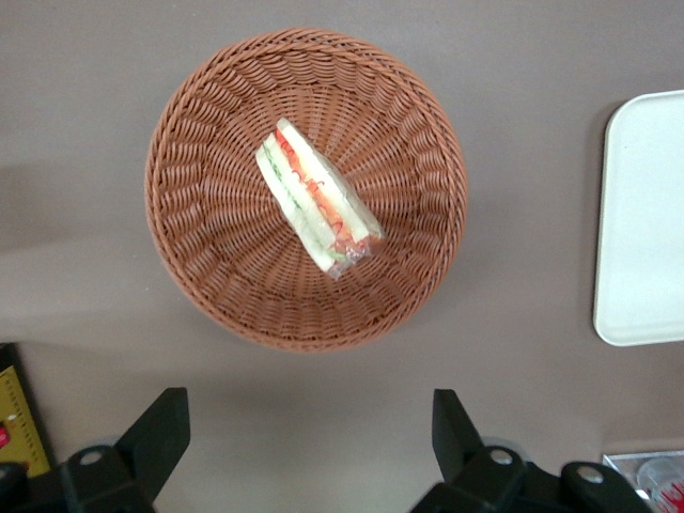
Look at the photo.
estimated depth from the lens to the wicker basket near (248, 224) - 0.424m.
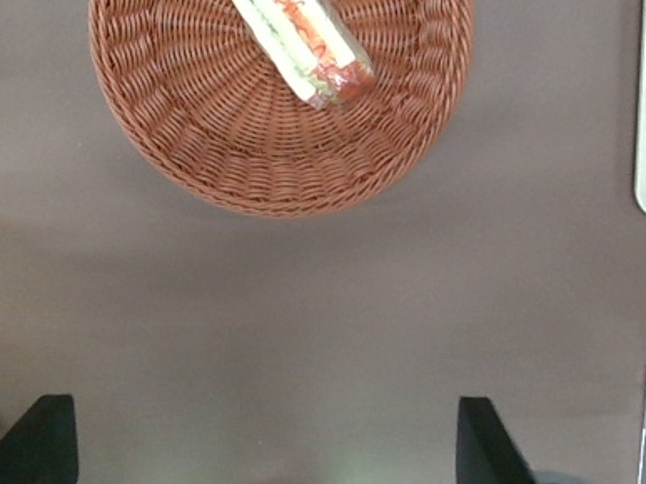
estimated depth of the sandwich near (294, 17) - 0.439m.
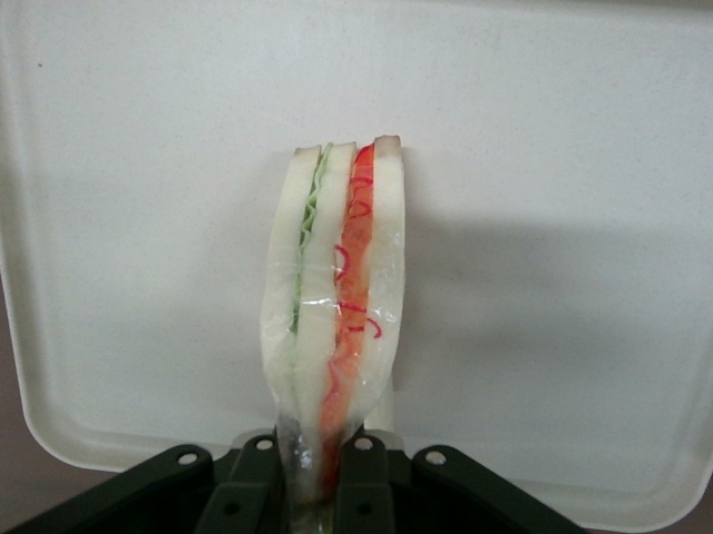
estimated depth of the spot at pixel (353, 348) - 0.137m.
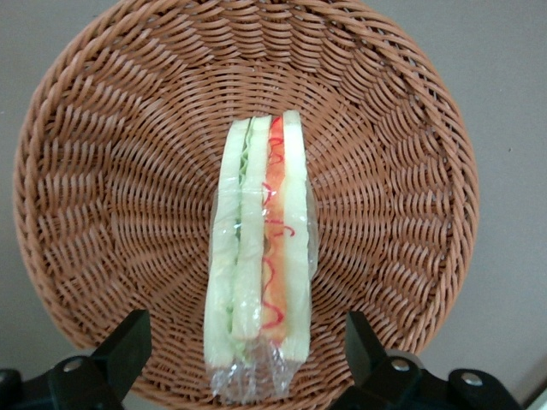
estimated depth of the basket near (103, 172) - 0.249m.
